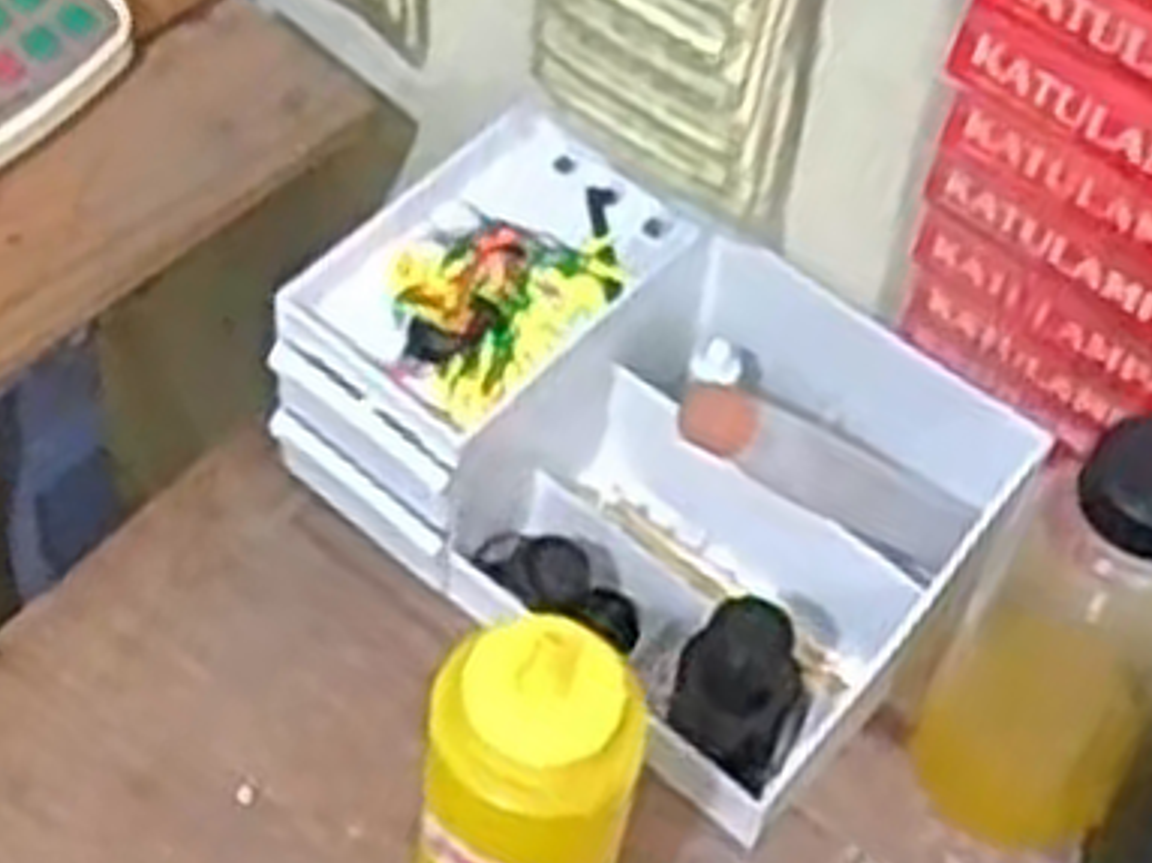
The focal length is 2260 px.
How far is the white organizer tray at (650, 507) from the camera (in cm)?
81.7
